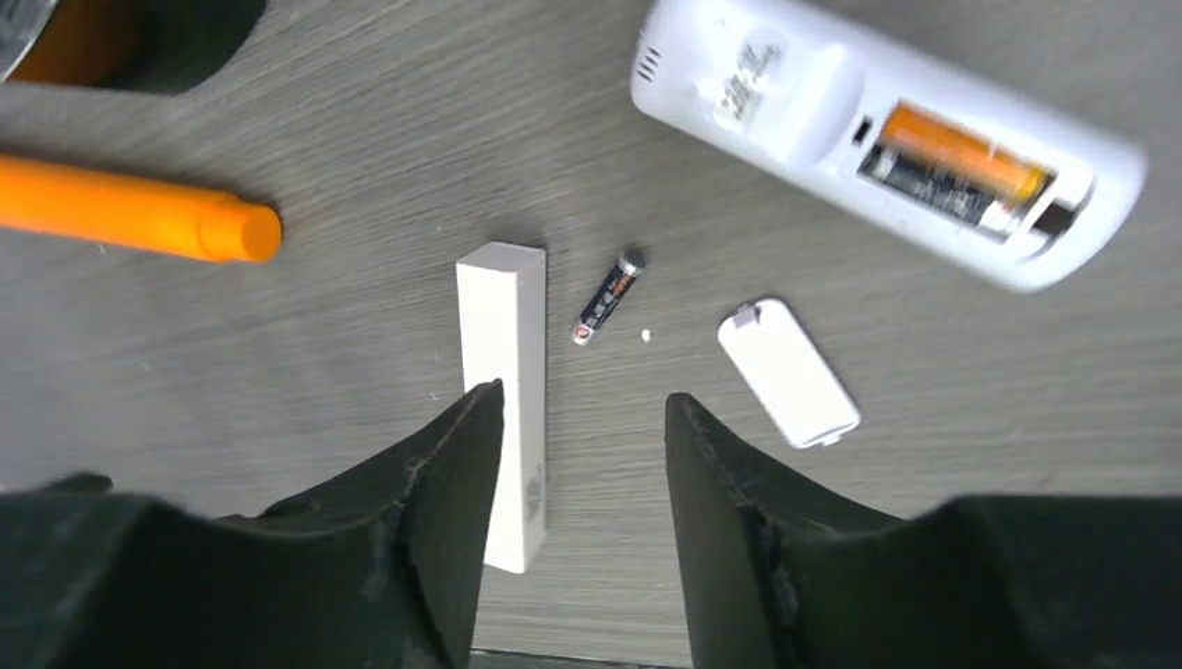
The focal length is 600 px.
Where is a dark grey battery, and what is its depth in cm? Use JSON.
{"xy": [629, 264], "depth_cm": 22.0}
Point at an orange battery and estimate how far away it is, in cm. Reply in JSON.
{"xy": [917, 133], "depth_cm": 16.4}
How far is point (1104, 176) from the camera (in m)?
0.16
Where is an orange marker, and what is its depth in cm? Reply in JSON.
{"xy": [63, 201], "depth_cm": 27.3}
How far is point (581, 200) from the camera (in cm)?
22.5
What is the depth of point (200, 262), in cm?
30.7
